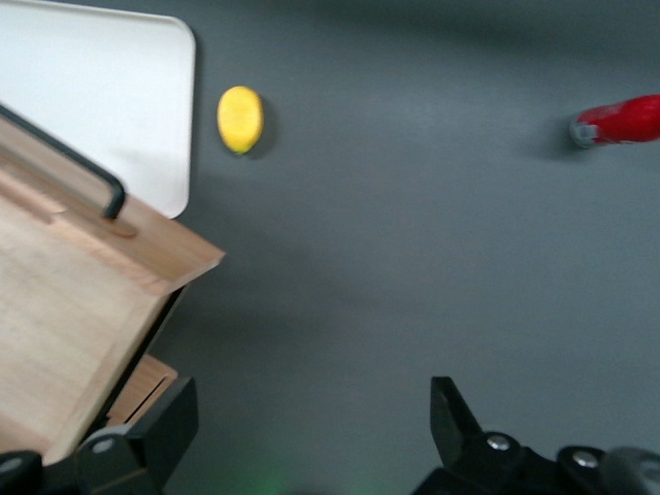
Q: Looking at this photo, what's the depth of the drawer at <72, 299> in cm? No need to be exact. Answer in JSON.
A: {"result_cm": 23}
Q: How far does the spot at pixel <473, 206> lie from the point of view of this shot in cm? No need to be exact. Answer in JSON.
A: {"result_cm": 57}
Q: Distance of the spot at pixel <645, 129> from the lens in cm? No need to be exact. Answer in JSON.
A: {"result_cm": 43}
Q: The spot at pixel <121, 272> or the spot at pixel <644, 370>, which one's closer? Answer in JSON.
A: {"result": "spot at pixel <121, 272>"}
Q: Say how far the spot at pixel <635, 85> is from the drawer at <72, 299>. Answer in cm. No need to be exact. Answer in JSON.
A: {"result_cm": 69}
